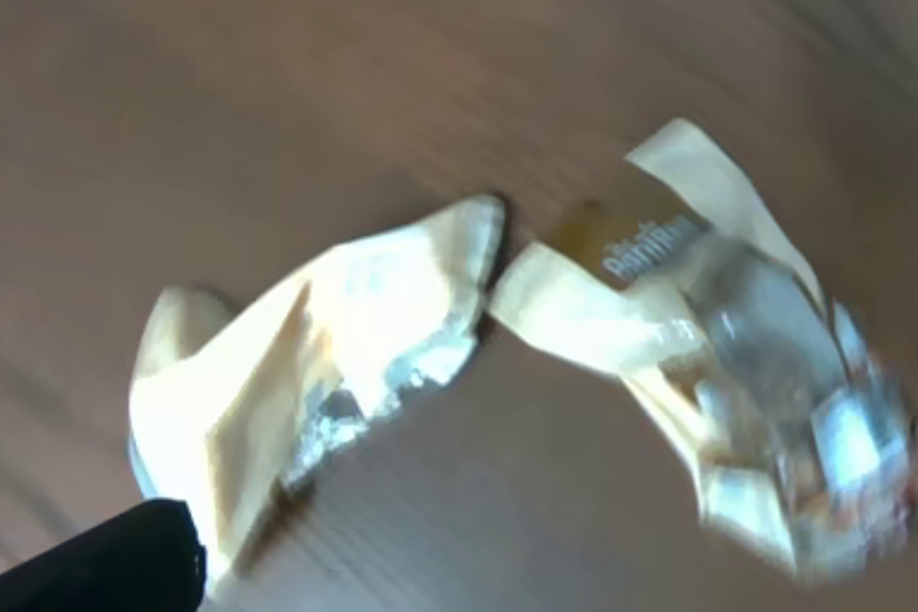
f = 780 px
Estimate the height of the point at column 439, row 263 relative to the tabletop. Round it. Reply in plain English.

It's 5 centimetres up.

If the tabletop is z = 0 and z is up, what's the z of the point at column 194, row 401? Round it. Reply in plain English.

It's 6 centimetres up.

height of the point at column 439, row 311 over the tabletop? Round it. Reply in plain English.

It's 4 centimetres up.

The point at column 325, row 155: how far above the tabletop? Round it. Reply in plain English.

Its height is 0 centimetres.

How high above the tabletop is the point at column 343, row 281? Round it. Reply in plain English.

Its height is 5 centimetres.

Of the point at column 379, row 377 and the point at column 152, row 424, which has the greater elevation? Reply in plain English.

The point at column 152, row 424 is higher.

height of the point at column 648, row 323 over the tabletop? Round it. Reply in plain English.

Its height is 4 centimetres.

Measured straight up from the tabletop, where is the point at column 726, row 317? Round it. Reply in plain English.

Its height is 2 centimetres.

